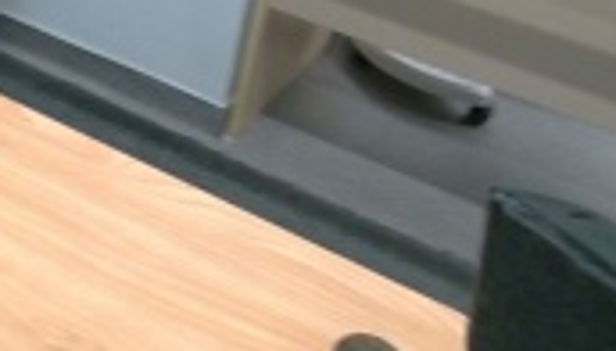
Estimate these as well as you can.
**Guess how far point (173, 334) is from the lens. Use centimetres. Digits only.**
49.4

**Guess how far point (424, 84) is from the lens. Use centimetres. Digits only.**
202.4

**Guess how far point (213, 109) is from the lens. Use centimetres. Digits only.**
170.7

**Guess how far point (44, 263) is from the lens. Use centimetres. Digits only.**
51.2

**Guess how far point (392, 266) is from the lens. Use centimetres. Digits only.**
155.0

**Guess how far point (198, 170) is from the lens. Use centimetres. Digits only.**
163.9

